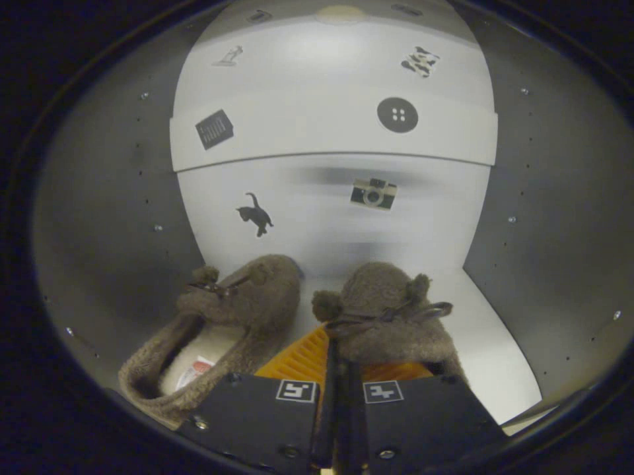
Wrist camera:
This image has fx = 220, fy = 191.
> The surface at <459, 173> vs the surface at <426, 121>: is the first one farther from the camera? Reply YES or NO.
YES
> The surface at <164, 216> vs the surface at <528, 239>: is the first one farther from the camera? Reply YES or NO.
YES
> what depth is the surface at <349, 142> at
0.183 m
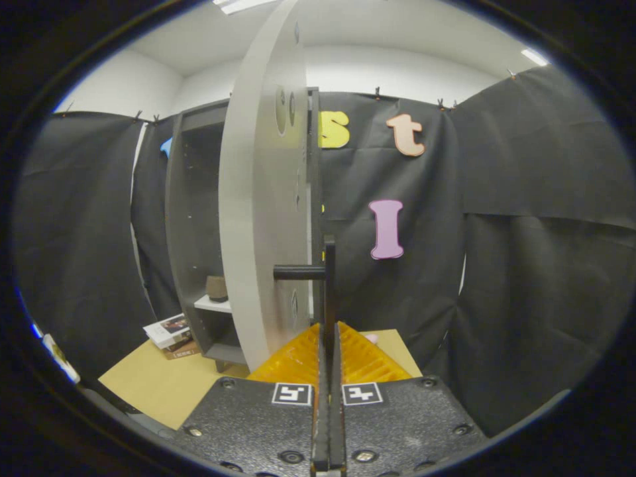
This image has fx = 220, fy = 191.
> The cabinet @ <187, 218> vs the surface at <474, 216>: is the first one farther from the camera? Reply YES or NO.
NO
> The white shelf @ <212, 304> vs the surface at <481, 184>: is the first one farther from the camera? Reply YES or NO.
NO
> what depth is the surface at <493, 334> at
0.654 m
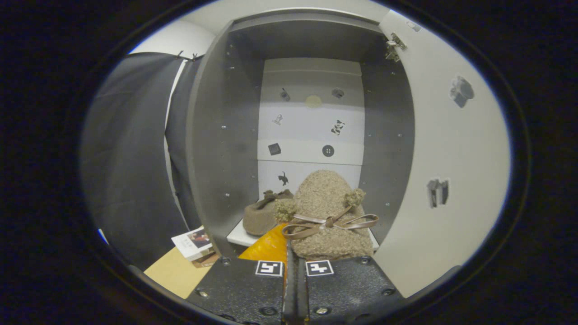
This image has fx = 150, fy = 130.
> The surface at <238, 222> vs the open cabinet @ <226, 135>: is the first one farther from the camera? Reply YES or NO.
YES
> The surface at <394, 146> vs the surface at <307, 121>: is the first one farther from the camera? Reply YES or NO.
NO
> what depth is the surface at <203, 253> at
0.400 m
